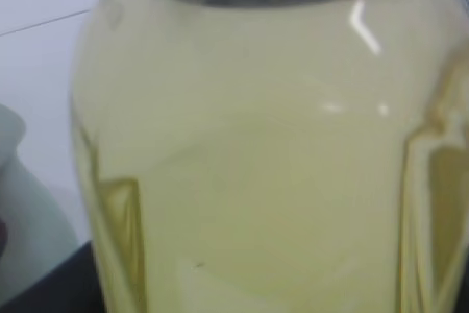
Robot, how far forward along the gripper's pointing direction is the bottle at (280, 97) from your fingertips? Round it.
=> Roughly 0.17 m
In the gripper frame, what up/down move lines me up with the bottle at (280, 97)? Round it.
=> Down: 0.03 m
